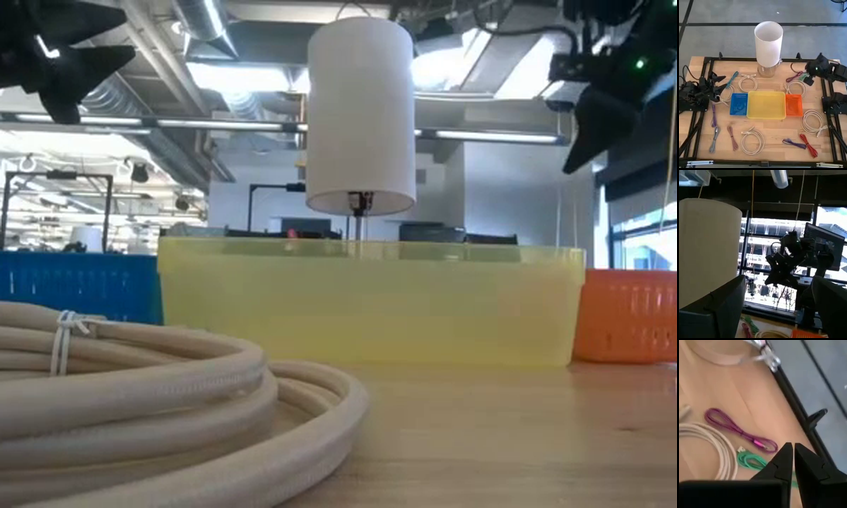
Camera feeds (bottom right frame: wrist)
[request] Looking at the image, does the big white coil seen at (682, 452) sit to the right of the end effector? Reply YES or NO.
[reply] NO.
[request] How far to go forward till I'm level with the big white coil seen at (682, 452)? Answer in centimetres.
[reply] Something like 11.8 centimetres.
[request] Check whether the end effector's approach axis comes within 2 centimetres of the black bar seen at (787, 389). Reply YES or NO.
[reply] YES.
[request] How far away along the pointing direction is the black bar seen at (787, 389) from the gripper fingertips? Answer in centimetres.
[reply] 27.1 centimetres forward.
